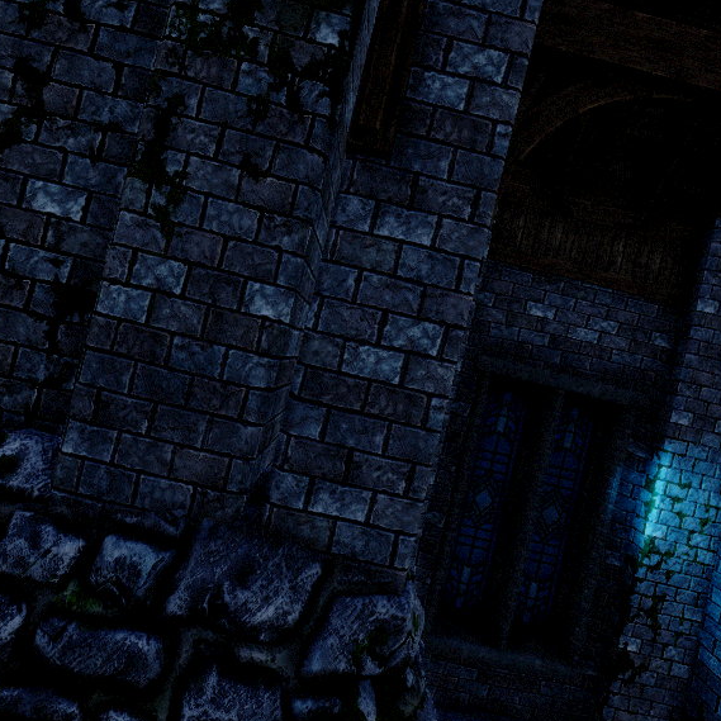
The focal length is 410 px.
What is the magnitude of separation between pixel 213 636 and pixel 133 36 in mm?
3288

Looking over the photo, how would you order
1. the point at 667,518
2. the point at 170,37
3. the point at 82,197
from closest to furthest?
the point at 170,37 → the point at 82,197 → the point at 667,518

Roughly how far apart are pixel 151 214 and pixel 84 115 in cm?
91

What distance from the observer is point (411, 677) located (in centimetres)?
210

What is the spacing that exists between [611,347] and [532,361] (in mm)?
1096

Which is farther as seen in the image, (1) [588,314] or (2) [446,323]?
(1) [588,314]

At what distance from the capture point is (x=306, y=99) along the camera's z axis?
2097mm

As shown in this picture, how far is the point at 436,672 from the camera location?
18.0ft

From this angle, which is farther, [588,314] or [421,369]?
[588,314]

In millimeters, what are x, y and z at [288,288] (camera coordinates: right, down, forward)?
(-376, -383, 2132)

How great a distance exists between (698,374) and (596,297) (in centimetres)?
160

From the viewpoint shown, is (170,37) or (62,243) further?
(62,243)

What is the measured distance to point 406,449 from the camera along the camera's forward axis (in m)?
2.14

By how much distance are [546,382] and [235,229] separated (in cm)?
455

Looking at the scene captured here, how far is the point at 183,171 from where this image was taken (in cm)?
210

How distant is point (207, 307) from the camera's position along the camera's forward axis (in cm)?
212

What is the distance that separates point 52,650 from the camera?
6.06 feet

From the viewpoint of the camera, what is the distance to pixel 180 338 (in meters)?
2.12

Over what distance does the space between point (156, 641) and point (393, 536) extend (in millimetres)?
1175

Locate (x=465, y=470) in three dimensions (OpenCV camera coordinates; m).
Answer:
(1.39, 1.44, 5.32)

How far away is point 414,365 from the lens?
213 centimetres

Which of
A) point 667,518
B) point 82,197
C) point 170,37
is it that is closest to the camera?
point 170,37

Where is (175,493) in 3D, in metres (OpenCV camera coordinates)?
(-0.95, 0.68, 2.14)
